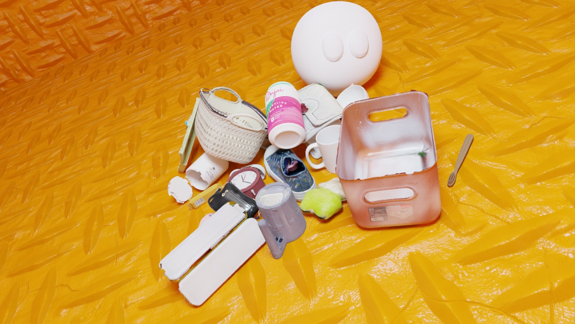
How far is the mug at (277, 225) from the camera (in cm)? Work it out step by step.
Opposite edges: (265, 185), (291, 241)
Real size ≈ 12.8 cm
Size in pixels = √((291 − 265)² + (241 − 185)²) = 62 px
Focal length ≈ 410 px
Depth = focal length × real size ÷ size in pixels = 410 × 12.8 ÷ 62 = 84.6 cm
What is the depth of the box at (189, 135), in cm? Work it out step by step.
Opposite edges: (197, 97), (181, 172)
Real size ≈ 22.2 cm
Size in pixels = √((197 − 181)² + (172 − 97)²) = 77 px
Depth = focal length × real size ÷ size in pixels = 410 × 22.2 ÷ 77 = 118.2 cm
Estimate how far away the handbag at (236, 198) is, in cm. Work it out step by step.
Opposite edges: (217, 189), (254, 216)
Real size ≈ 10.5 cm
Size in pixels = √((254 − 217)² + (216 − 189)²) = 46 px
Depth = focal length × real size ÷ size in pixels = 410 × 10.5 ÷ 46 = 93.6 cm
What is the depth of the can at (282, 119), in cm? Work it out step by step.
Opposite edges: (281, 81), (287, 149)
Real size ≈ 16.8 cm
Size in pixels = √((287 − 281)² + (149 − 81)²) = 68 px
Depth = focal length × real size ÷ size in pixels = 410 × 16.8 ÷ 68 = 101.3 cm
